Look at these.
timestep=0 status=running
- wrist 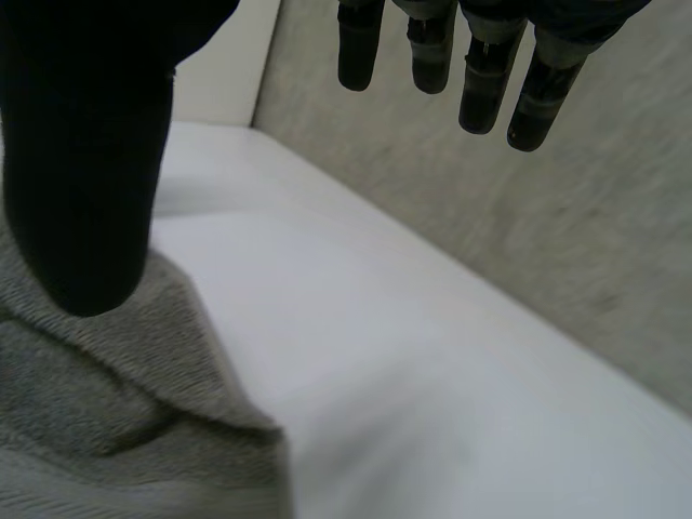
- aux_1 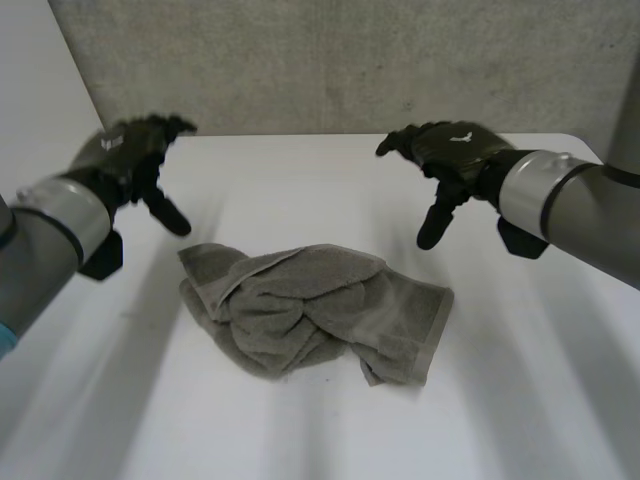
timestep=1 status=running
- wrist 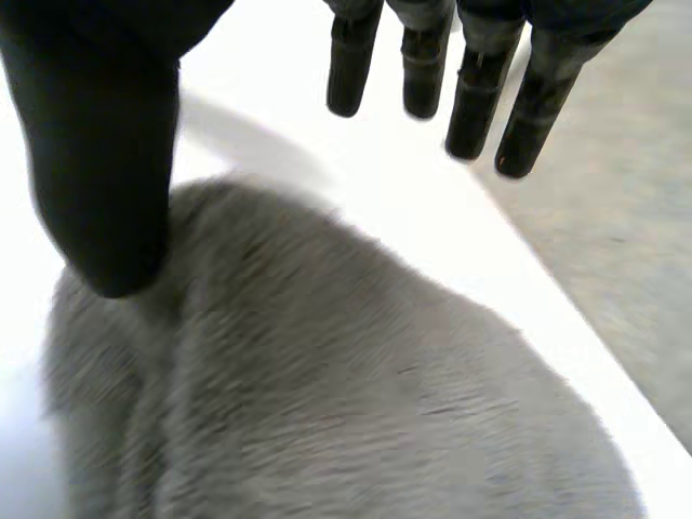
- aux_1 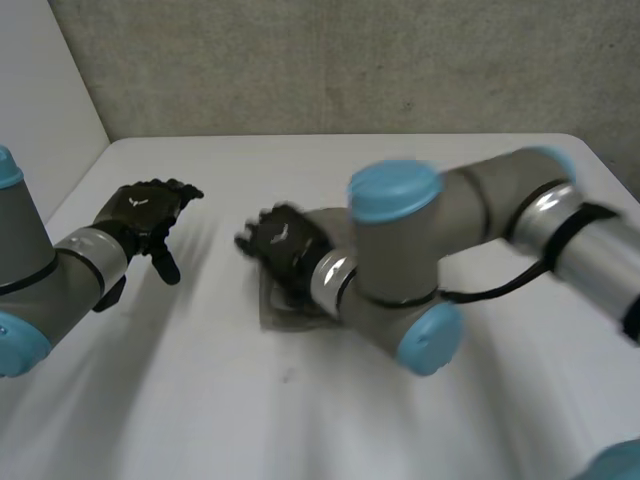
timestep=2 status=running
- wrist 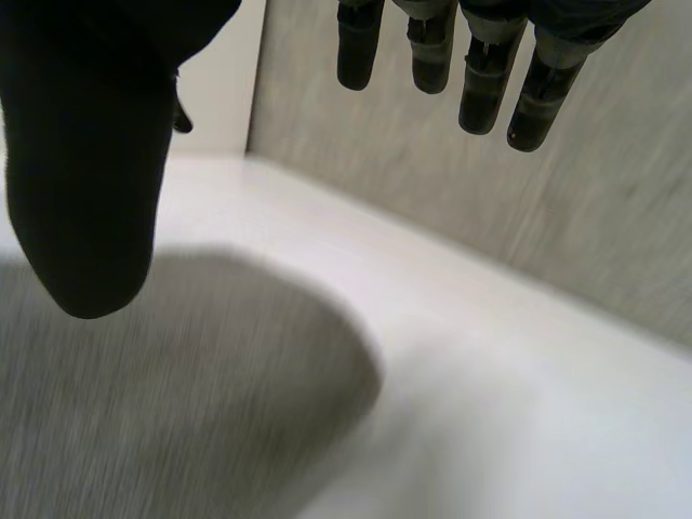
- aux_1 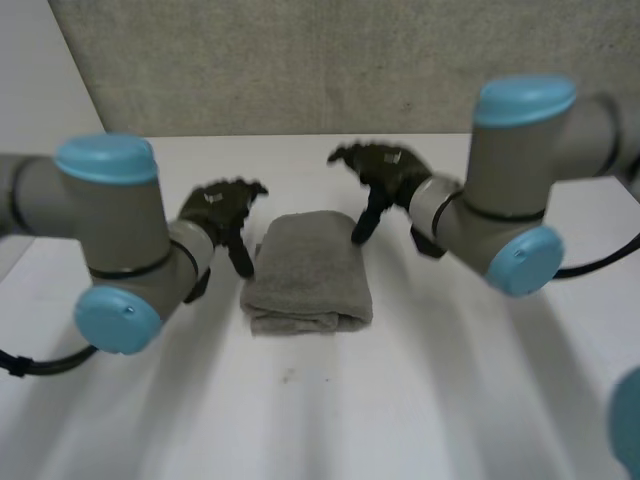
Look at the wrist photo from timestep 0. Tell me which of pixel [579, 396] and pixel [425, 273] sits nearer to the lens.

Pixel [579, 396].

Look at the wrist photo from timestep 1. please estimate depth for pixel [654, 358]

52.1 cm.

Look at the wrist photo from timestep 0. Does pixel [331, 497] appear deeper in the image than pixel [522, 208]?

No.

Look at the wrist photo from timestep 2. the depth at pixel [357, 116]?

70.7 cm.

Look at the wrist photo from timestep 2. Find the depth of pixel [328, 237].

54.0 cm.

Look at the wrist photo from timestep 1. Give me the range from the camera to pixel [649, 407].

49.9 cm.

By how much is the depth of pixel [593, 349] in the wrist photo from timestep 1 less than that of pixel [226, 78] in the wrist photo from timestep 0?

36.7 cm.

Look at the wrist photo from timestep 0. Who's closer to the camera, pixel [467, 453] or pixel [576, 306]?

Pixel [467, 453].

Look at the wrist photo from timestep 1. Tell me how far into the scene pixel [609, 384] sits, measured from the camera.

46.5 cm.

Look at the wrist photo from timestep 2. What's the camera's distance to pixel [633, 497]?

25.4 cm.

